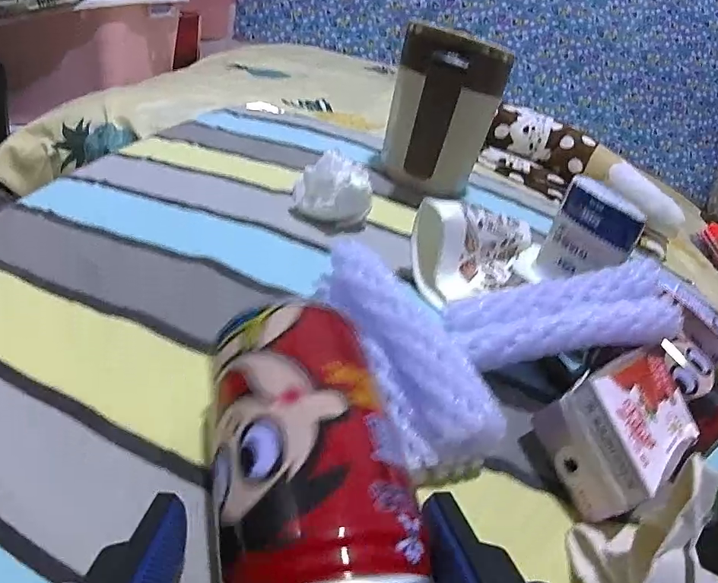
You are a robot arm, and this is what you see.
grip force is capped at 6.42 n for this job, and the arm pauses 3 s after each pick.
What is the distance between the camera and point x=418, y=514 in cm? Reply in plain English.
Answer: Its depth is about 9.9 centimetres.
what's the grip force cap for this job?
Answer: 6.42 n
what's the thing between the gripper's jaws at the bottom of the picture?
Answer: it's a red can with a big-eyed cartoon face on it.
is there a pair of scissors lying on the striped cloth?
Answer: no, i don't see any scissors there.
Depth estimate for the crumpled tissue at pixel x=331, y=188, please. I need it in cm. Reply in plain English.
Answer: I'd say 26.8 centimetres.
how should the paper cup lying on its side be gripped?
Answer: gently, so it doesn't get crushed
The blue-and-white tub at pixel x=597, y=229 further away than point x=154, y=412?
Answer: Yep.
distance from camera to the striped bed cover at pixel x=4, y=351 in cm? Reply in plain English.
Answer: Approximately 14.8 centimetres.
